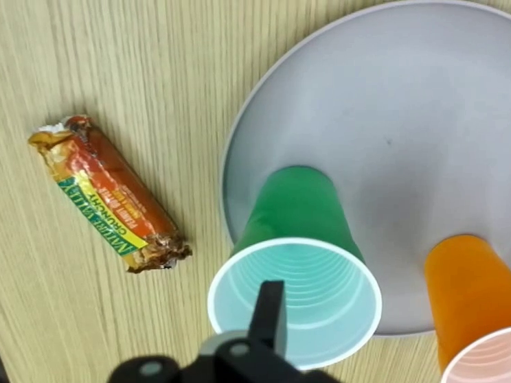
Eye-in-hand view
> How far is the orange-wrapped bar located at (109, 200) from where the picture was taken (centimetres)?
approximately 33.0 centimetres
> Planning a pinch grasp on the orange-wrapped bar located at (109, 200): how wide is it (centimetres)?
approximately 4.3 centimetres
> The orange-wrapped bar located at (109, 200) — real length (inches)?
approximately 4.6 inches
